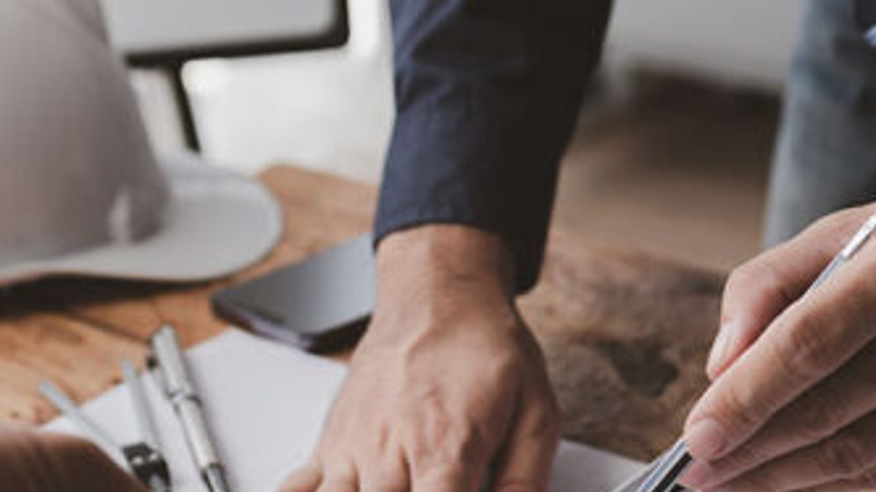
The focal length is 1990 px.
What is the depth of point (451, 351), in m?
0.788
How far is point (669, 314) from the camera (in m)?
0.886
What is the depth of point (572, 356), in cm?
86.0
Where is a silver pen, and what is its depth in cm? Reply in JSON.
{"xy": [193, 419], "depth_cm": 80.6}
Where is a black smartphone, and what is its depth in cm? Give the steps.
Location: (309, 298)
Edge pixels: (217, 314), (374, 282)
Size in pixels = sqrt((374 - 217)^2 + (314 - 282)^2) = 160 px
Real size ≈ 7.2 cm
Distance from the camera = focal length * real size / size in pixels = 1990 * 7.2 / 160 = 89.5 cm
